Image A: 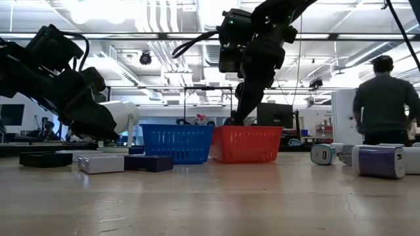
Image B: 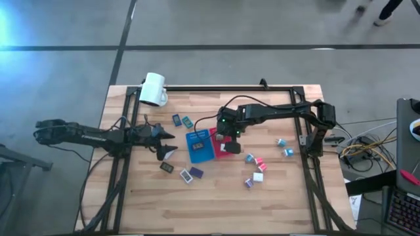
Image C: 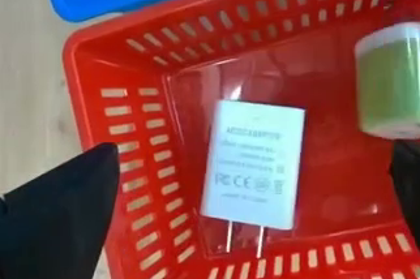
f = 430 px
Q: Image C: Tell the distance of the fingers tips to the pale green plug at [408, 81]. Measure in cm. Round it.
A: roughly 7 cm
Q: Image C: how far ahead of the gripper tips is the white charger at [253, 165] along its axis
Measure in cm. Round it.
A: roughly 5 cm
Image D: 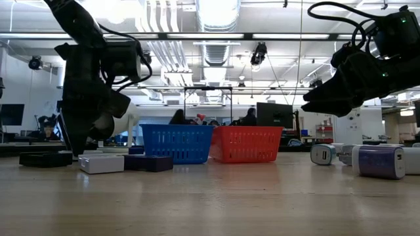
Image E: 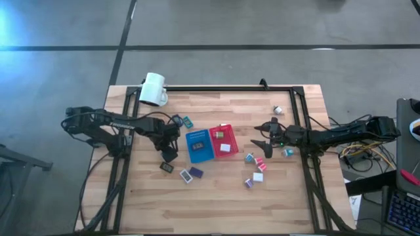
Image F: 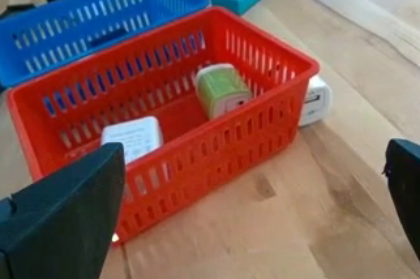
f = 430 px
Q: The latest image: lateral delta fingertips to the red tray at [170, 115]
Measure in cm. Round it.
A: left: 5 cm
